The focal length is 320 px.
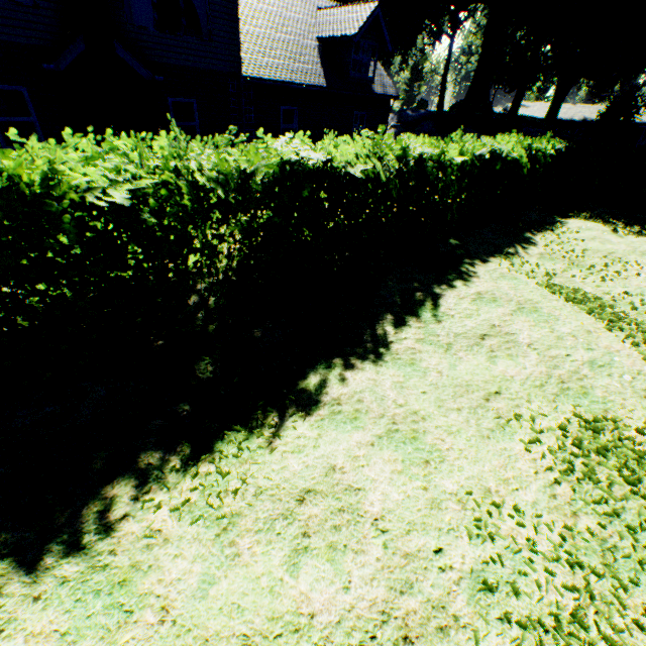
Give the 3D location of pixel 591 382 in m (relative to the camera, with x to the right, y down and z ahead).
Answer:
(3.89, 0.85, 4.68)

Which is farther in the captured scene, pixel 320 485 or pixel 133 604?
pixel 320 485

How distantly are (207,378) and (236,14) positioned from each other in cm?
1412

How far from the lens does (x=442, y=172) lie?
7363mm

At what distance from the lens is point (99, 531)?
2770 millimetres

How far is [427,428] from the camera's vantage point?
3875mm

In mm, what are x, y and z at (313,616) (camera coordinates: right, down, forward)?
(-71, 2163, 2383)

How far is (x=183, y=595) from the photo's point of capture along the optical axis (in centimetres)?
245

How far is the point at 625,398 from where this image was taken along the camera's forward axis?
443 centimetres

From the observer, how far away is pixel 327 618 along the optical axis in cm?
237

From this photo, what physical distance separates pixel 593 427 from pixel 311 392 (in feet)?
11.5

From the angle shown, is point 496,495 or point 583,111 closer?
point 496,495

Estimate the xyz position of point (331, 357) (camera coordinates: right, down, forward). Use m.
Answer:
(0.13, 0.52, 4.79)

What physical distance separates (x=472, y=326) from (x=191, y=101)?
12.9 metres

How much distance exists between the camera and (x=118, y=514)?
9.52 ft

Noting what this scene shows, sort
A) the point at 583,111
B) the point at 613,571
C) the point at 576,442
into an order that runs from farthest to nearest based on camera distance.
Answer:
the point at 583,111 > the point at 576,442 > the point at 613,571

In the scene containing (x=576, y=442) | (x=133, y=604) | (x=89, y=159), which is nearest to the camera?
(x=133, y=604)

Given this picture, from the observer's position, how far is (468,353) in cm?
521

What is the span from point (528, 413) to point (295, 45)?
18522 mm

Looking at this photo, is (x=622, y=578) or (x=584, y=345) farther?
(x=584, y=345)

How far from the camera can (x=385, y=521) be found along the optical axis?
2.90 meters

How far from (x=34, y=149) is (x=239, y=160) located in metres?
2.42

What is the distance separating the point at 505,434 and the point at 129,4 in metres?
25.5
